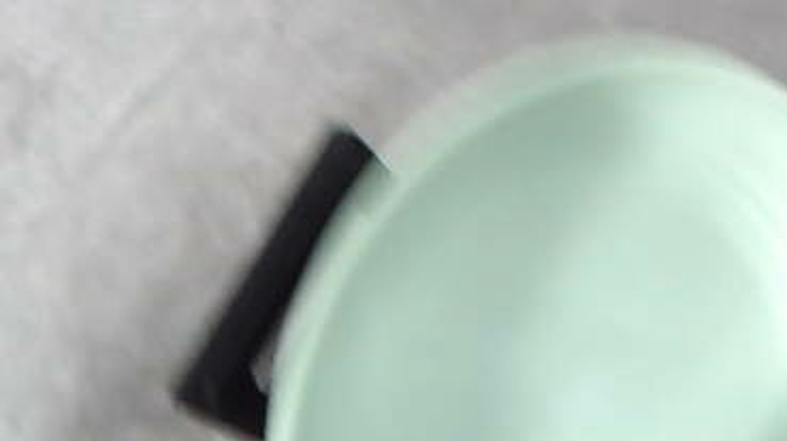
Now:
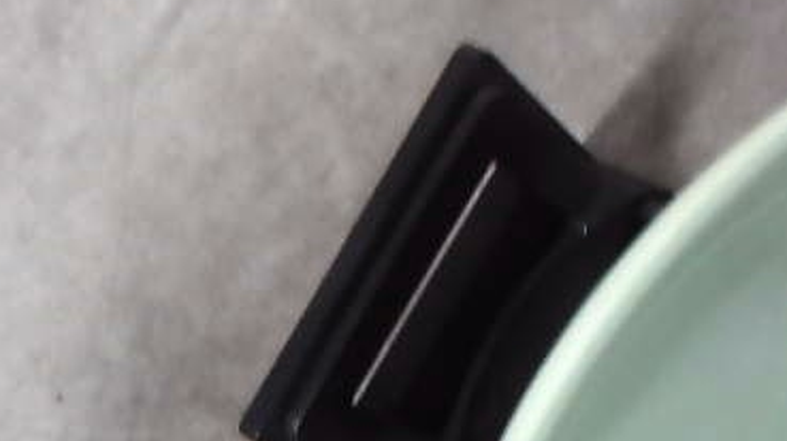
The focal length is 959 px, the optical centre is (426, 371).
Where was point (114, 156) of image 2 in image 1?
[70, 231]
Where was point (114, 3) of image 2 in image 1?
[75, 114]
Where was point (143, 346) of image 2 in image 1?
[89, 378]
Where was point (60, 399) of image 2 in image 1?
[16, 424]
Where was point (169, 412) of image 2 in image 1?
[109, 428]
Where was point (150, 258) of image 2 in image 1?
[97, 309]
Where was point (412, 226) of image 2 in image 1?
[295, 252]
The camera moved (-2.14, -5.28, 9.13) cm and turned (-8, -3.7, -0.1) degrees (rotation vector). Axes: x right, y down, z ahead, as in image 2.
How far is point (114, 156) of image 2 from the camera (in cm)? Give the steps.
In image 1: (70, 231)
Lens distortion: small
Without the rotation = (70, 231) rotated by (8, 3.7, 0.1) degrees = (130, 95)
Disparity in y = 95 - 156 = -61 px
Pixels from centre = 95 - 371 = -276 px
Depth = (focal length * move down - pixels from centre * move ahead) / disparity = (959 * (-5.28) - (-276) * 9.13) / (-61) = (-5063.52 - (-2519.88)) / (-61) = -2543.64 / (-61) = 41.7 cm
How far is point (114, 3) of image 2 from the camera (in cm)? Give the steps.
In image 1: (75, 114)
Lens distortion: small
Without the rotation = (75, 114) rotated by (8, 3.7, 0.1) degrees = (129, -29)
Disparity in y = -29 - 3 = -32 px
Pixels from centre = -29 - 371 = -400 px
Depth = (focal length * move down - pixels from centre * move ahead) / disparity = (959 * (-5.28) - (-400) * 9.13) / (-32) = (-5063.52 - (-3652)) / (-32) = -1411.52 / (-32) = 44.1 cm
